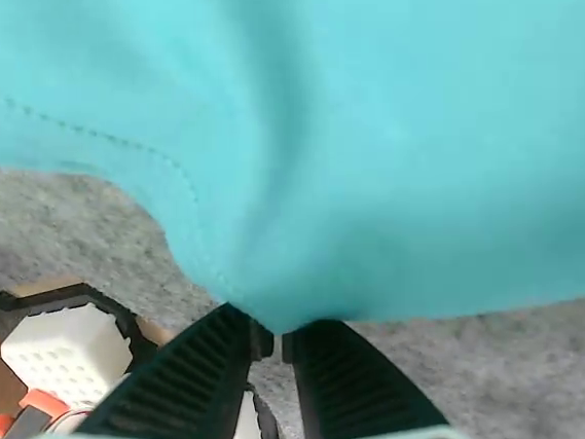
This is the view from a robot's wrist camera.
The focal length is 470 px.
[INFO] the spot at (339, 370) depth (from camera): 98 millimetres
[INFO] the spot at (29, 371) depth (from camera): 181 millimetres
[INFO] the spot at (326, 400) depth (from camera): 90 millimetres
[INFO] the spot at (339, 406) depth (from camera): 88 millimetres
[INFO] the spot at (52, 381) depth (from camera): 180 millimetres
